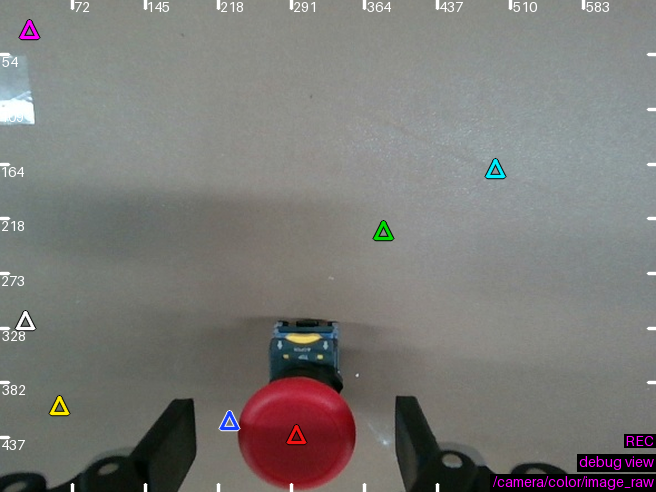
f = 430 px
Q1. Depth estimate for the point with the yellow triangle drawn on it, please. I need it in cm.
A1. 21.5

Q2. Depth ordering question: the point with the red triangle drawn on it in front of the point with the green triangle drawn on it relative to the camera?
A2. Yes.

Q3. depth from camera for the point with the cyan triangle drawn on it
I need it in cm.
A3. 20.0

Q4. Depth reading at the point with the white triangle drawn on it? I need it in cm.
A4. 20.9

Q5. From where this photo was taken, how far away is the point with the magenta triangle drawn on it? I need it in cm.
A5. 19.0

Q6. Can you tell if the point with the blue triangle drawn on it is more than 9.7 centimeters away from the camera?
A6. Yes.

